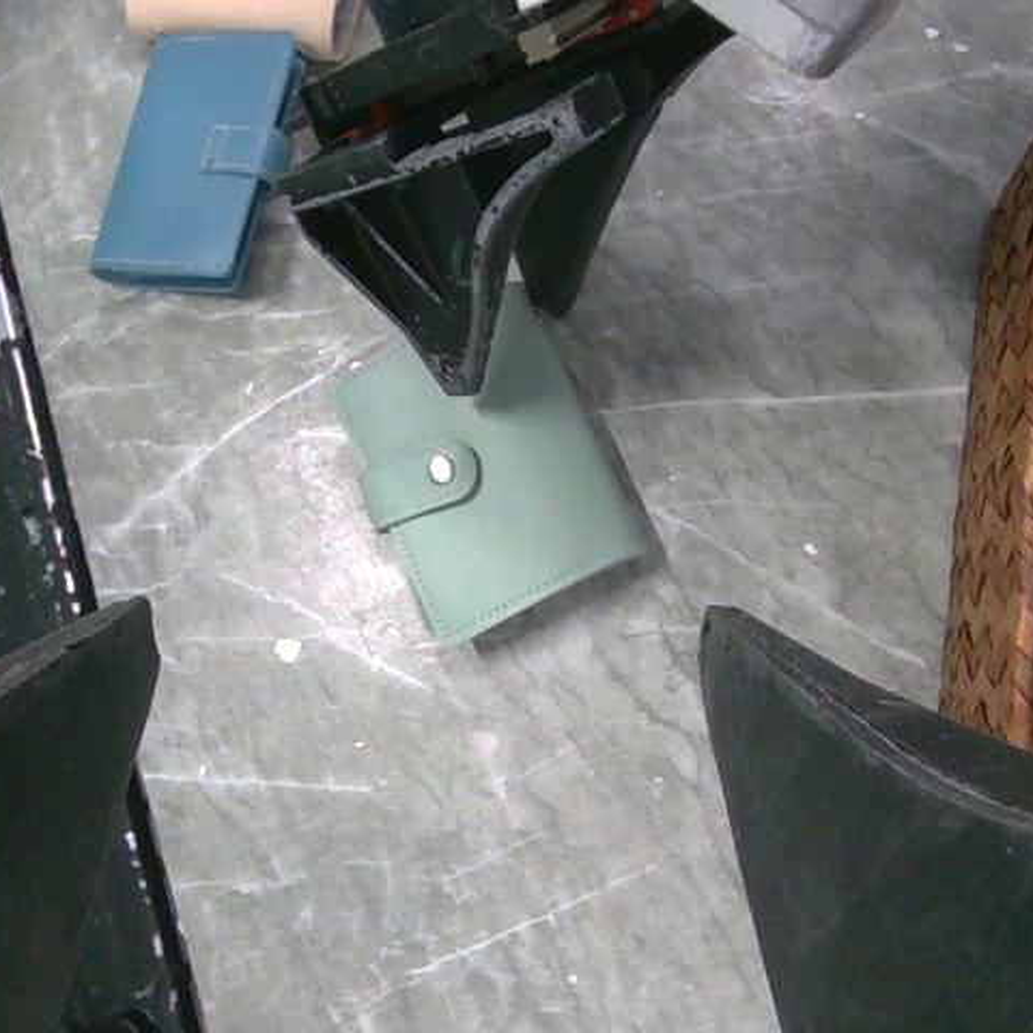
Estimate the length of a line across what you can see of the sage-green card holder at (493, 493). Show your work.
True size: about 8.1 cm
Edges: (438, 386), (544, 598)
Apparent size = sqrt((544 - 438)^2 + (598 - 386)^2) = 237 px
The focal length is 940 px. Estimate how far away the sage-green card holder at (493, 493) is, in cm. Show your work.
Depth = focal length * true size / apparent size = 940 * 8.1 / 237 = 32.1 cm
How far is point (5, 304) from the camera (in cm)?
41.6
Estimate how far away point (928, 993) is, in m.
0.077
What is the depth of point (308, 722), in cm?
33.2
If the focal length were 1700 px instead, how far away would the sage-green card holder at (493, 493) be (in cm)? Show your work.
Depth = focal length * true size / apparent size = 1700 * 8.1 / 237 = 58.1 cm
